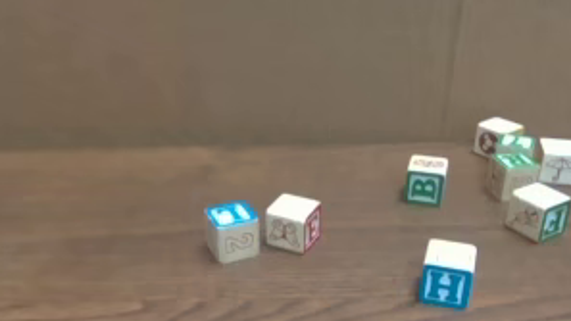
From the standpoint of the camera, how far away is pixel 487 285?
1.329ft

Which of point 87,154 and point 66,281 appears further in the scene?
point 87,154

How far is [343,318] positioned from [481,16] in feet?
1.10

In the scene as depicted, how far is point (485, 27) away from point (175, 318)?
391 mm

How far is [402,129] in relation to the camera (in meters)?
0.63

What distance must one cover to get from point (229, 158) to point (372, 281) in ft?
0.75

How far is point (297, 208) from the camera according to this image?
0.45 m

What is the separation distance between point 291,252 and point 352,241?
0.156 ft

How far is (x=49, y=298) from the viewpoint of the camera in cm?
39.4

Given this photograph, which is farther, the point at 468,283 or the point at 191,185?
the point at 191,185

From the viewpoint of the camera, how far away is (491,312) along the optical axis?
14.94 inches

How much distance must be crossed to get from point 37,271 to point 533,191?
0.36m

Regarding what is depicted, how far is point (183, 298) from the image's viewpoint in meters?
0.39

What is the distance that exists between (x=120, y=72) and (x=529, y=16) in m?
0.38

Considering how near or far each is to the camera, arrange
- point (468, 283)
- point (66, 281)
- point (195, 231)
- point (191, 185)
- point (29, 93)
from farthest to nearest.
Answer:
point (29, 93) > point (191, 185) > point (195, 231) > point (66, 281) > point (468, 283)

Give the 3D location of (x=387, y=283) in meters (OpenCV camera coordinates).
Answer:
(0.067, 0.082, 0.408)

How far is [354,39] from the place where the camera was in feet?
1.94

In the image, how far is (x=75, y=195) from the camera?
0.53 metres

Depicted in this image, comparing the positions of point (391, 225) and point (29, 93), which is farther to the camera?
point (29, 93)

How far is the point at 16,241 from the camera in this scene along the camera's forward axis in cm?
45.9

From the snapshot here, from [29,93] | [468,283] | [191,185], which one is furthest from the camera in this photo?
[29,93]

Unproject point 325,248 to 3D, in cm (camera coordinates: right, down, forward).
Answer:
(2.9, 6.4, 44.9)

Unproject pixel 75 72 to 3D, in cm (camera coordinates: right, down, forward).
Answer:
(-20.4, -8.5, 61.5)
